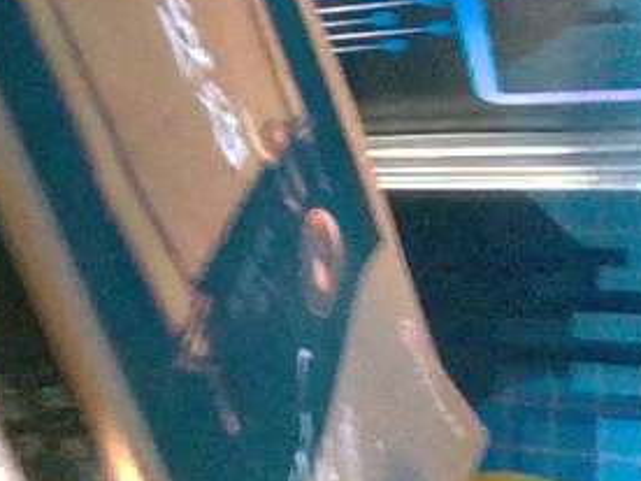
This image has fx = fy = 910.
The book seen at (121, 49) lies at roughly 12.4 centimetres from the camera.
distance from pixel (386, 47) to the book seen at (121, 49) is roughly 61.6 centimetres
When pixel (579, 372) and pixel (17, 24) are compared by distance to the camera, the closer is pixel (17, 24).
Taking depth into account, pixel (140, 282) and pixel (433, 391) are 12.9 centimetres apart.
distance from pixel (579, 372) to pixel (17, 24) is roughly 73.8 centimetres
The estimated depth of pixel (433, 391) from the camera is 22.8 centimetres.
A string stretched from pixel (535, 194) to pixel (240, 273) would measure 73.3 centimetres.
Pixel (240, 273) and pixel (386, 47) differ in depth, and the closer of them is pixel (240, 273).
